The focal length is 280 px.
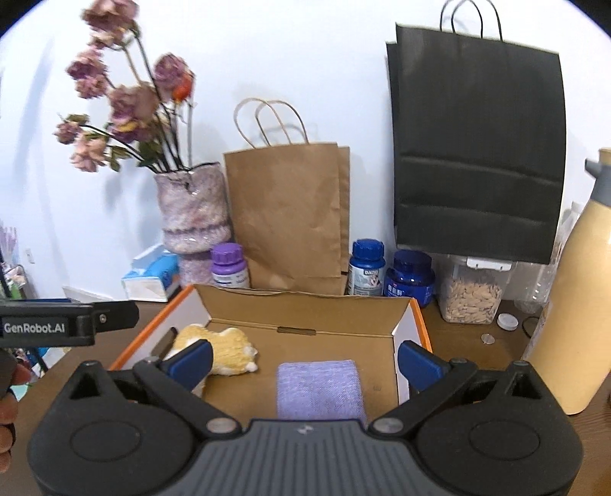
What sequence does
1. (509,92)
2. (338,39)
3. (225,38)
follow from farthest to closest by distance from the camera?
(225,38), (338,39), (509,92)

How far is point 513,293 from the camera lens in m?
0.462

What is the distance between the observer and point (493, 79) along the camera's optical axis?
0.819 ft

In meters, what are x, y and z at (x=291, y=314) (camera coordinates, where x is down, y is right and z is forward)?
(0.058, -0.023, 0.416)

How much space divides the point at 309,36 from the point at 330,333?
51.1cm

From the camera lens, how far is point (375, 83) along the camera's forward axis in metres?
0.386

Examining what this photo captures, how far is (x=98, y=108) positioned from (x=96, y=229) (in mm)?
379

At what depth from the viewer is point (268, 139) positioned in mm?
478

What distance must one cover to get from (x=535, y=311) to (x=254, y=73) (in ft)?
2.320

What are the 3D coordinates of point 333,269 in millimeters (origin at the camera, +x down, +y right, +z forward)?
(-10, 46, 473)

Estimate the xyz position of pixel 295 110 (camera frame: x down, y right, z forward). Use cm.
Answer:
(-28.5, -1.9, 43.2)

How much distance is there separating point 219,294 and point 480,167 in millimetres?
425

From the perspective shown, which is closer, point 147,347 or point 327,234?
point 147,347

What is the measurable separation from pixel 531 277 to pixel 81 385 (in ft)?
2.093

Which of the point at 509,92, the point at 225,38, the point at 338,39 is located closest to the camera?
the point at 509,92

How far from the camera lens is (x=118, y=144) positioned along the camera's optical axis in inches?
16.36

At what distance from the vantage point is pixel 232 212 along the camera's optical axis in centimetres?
50.6

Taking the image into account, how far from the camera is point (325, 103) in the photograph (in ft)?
1.393

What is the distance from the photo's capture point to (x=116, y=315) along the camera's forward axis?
0.503 feet

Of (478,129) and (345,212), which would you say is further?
(345,212)

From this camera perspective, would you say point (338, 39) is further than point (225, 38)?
No

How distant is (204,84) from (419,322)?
0.571 metres

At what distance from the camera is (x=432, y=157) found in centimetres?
32.5
